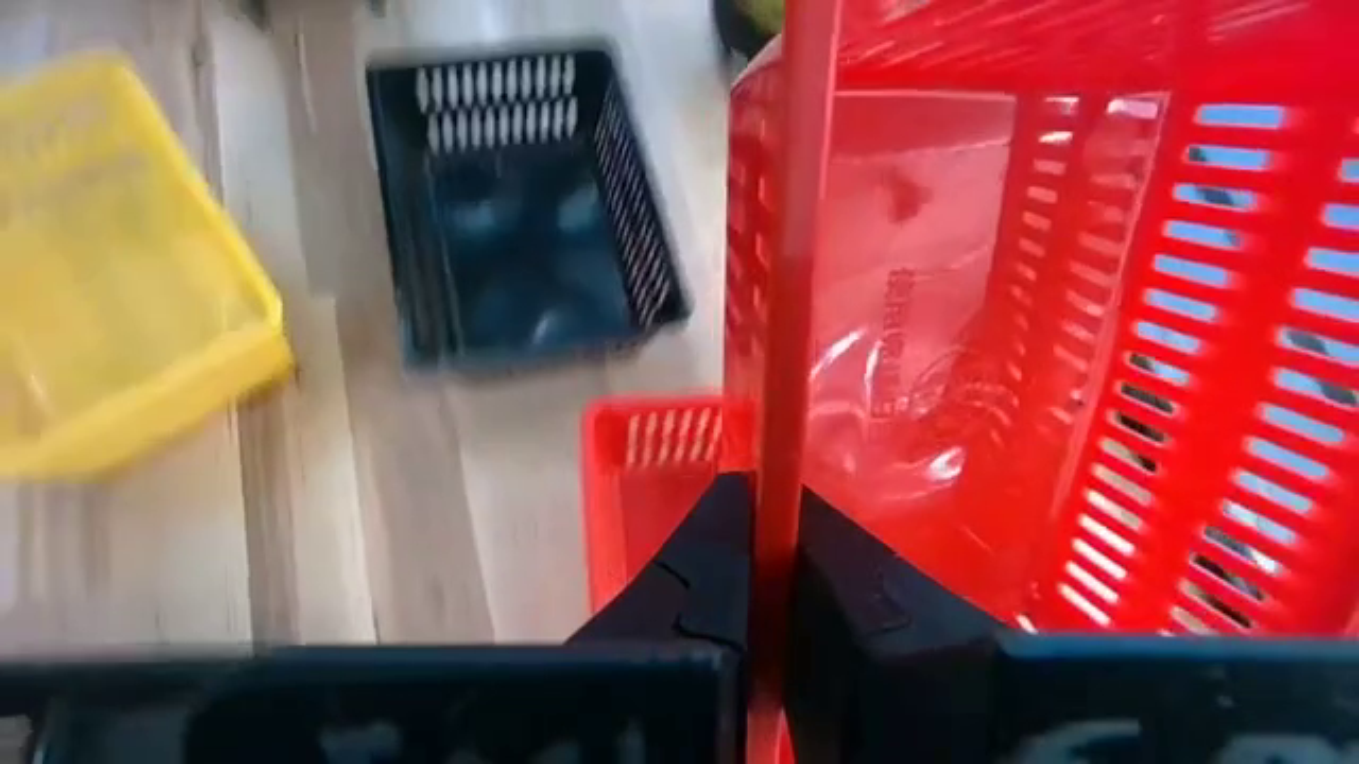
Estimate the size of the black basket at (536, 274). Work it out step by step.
Actual size ≈ 15.1 cm
Edges: (509, 53), (549, 358)
Size in pixels = √((549 − 509)² + (358 − 53)²) = 308 px
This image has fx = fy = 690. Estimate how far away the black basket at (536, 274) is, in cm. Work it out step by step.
Depth = focal length × actual size ÷ size in pixels = 690 × 15.1 ÷ 308 = 33.8 cm
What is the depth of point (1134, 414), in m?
0.184
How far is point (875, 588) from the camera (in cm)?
6.8
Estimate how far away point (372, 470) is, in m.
0.293
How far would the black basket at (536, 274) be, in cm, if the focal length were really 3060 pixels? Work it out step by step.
Depth = focal length × actual size ÷ size in pixels = 3060 × 15.1 ÷ 308 = 150.0 cm
